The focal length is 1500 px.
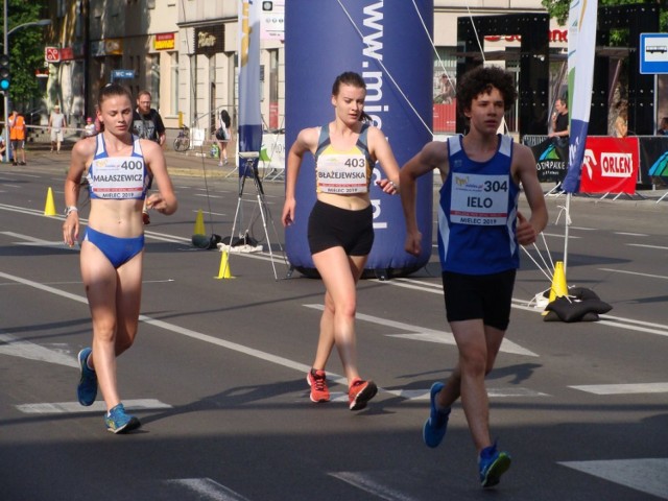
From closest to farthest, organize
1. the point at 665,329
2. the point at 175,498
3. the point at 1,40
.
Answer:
the point at 175,498
the point at 665,329
the point at 1,40

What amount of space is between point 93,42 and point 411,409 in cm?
6788

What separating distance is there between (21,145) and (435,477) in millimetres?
45228

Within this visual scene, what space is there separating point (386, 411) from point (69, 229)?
2.06 metres

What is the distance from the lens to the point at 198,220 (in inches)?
796

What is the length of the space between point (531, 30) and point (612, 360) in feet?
89.6

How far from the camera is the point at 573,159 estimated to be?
13.7 metres

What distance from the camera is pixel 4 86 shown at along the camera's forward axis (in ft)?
169

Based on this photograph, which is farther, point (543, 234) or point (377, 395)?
point (543, 234)

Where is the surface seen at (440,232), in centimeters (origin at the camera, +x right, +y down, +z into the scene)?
(51, -9, 711)

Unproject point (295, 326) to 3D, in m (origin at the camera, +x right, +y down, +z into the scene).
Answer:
(-0.31, 0.62, 12.30)

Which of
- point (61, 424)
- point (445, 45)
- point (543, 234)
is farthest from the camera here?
point (445, 45)

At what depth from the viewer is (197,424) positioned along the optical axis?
8.10 metres

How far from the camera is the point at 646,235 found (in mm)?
23438

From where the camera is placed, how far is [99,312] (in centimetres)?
785

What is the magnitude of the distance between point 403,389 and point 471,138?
2675 mm

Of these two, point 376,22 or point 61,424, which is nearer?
point 61,424

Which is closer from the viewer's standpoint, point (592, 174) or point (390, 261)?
point (390, 261)

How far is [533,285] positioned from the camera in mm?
15789

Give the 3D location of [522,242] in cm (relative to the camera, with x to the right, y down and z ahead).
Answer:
(85, -4, 681)

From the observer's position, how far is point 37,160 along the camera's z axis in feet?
178

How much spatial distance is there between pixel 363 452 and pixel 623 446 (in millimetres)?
1334

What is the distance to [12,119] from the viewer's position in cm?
4975
